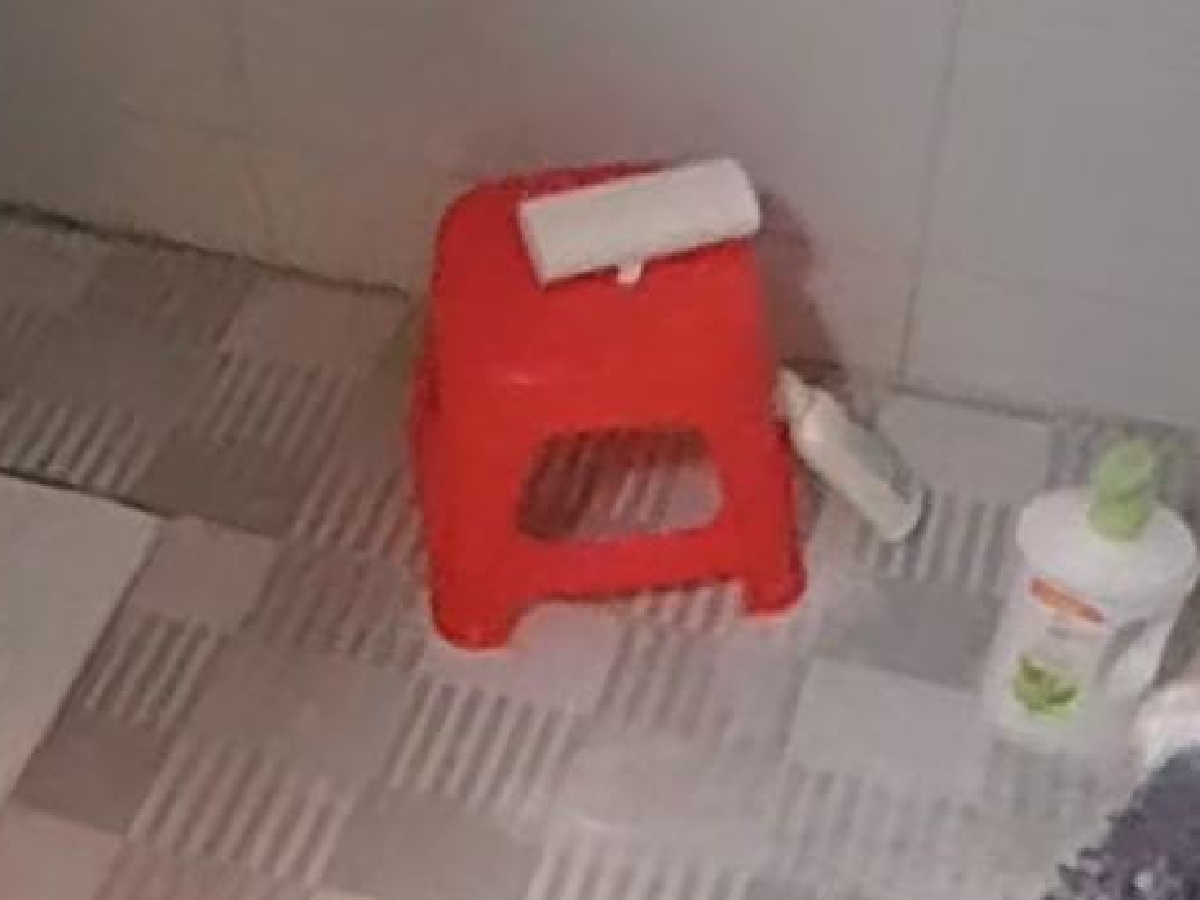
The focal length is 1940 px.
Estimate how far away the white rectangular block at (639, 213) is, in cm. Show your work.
Edges: (523, 250), (761, 200)
Physical size: about 18.0 cm
Size in the image = sqrt((761 - 523)^2 + (250 - 200)^2) = 243 px
Depth = focal length * physical size / size in the image = 1940 * 18.0 / 243 = 143.7 cm
